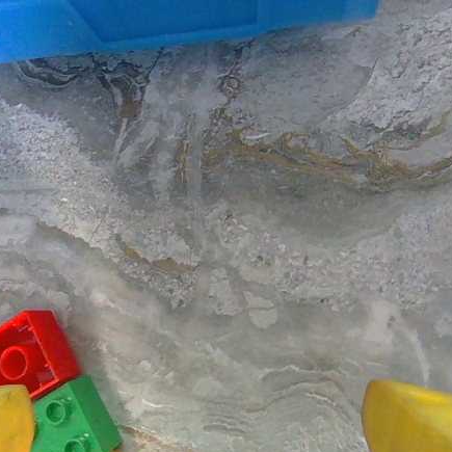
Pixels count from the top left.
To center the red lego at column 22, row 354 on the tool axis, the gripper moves 7.1 cm left and 3.8 cm down.
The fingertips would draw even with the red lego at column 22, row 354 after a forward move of 6.2 cm.
